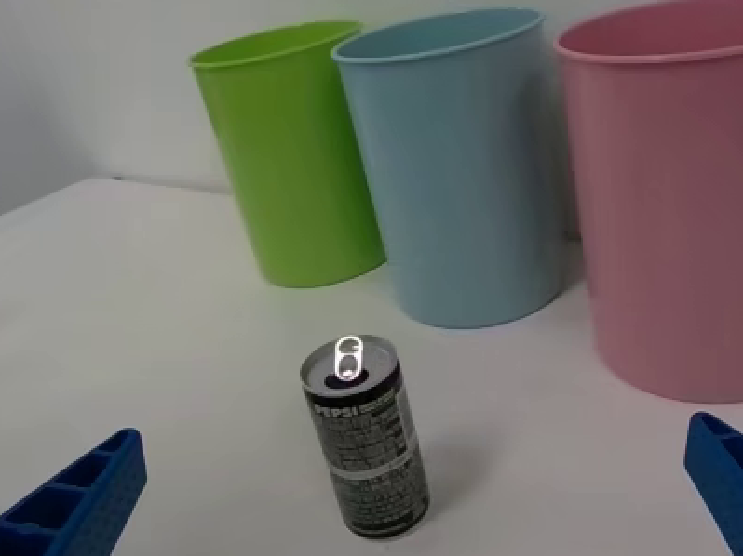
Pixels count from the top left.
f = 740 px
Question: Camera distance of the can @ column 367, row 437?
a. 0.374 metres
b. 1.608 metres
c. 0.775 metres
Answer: a

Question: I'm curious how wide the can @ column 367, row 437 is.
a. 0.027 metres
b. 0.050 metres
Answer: b

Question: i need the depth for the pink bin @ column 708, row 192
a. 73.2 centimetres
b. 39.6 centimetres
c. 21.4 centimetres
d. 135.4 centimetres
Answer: b

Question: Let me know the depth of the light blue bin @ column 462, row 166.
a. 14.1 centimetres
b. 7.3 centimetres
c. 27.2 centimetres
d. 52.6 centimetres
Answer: d

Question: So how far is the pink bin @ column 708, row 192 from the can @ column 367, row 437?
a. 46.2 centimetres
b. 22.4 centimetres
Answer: b

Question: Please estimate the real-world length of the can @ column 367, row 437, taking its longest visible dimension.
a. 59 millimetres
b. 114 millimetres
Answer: b

